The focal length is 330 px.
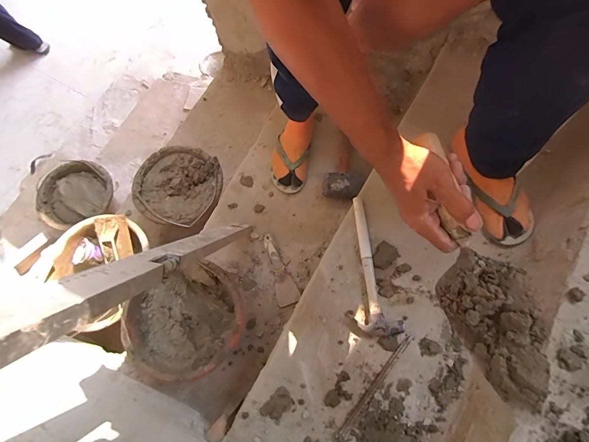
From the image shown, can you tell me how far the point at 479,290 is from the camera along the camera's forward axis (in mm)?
360

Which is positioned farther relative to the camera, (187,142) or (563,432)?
(187,142)

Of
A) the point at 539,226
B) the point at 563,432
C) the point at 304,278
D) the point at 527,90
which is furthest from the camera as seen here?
the point at 304,278

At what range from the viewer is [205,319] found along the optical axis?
0.74 m

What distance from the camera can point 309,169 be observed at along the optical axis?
95.0 cm

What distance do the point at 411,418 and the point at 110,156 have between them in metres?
1.36

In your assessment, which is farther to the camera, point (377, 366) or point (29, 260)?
point (29, 260)

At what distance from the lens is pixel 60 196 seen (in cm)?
113.3

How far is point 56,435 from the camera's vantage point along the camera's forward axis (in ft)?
1.22

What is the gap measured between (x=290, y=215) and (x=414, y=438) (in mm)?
560

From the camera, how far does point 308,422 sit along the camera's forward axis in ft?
1.87

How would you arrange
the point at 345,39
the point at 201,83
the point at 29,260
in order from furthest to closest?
the point at 201,83, the point at 29,260, the point at 345,39

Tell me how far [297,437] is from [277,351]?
141 mm

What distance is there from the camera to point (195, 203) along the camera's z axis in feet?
3.11

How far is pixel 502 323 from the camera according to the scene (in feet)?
1.13

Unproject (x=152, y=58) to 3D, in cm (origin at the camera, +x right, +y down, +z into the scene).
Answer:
(-81.6, -93.3, 190.8)

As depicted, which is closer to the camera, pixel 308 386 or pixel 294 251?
pixel 308 386

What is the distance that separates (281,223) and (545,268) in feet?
1.89

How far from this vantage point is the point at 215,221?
89.2 centimetres

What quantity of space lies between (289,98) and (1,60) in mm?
2240

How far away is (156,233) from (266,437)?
0.73m

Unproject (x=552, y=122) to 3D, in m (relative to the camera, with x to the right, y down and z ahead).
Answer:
(0.378, -0.145, 0.486)

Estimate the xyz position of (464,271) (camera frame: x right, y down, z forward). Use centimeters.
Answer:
(20.3, 6.1, 39.7)
